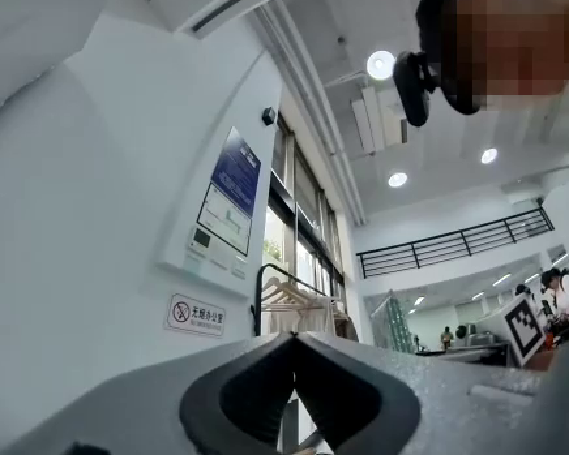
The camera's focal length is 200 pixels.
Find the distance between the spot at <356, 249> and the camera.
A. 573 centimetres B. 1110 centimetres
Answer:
A
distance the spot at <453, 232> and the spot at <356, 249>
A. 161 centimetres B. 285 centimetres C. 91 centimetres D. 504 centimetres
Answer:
B
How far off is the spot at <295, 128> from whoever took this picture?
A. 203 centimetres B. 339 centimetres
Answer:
B
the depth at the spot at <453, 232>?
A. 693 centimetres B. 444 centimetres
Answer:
B
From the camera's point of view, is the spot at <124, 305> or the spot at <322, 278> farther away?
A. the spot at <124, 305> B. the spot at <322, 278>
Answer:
B
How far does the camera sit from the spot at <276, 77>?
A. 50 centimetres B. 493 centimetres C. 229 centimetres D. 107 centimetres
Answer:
C
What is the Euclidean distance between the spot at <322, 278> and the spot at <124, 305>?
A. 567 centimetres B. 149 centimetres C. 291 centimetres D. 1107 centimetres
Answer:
C
